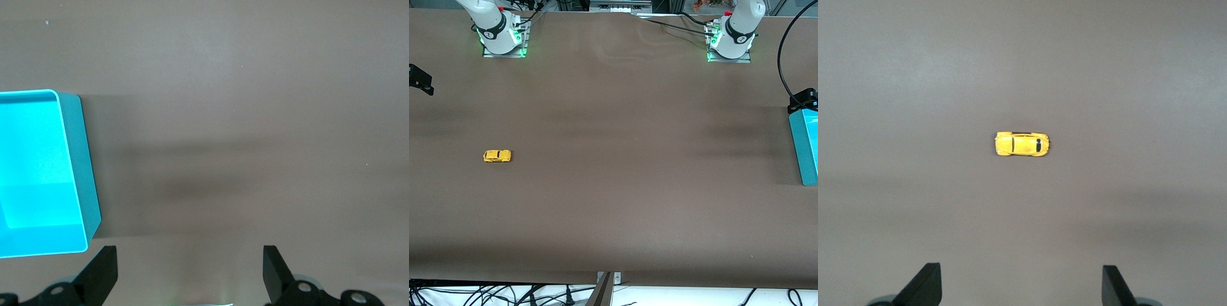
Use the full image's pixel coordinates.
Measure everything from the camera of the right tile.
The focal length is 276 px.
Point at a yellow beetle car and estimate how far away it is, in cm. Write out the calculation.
Position in the image: (1022, 145)
Opposite edges: (995, 143), (1049, 144)
Span in pixels = √((1049 - 995)² + (144 - 143)²) = 54 px
Real span ≈ 10.7 cm
Distance = focal length × real span / span in pixels = 276 × 10.7 / 54 = 54.7 cm
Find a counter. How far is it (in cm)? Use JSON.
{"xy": [1154, 85], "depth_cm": 53.3}
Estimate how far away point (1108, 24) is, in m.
0.51
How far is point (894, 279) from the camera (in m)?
0.63
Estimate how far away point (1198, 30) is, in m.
0.51
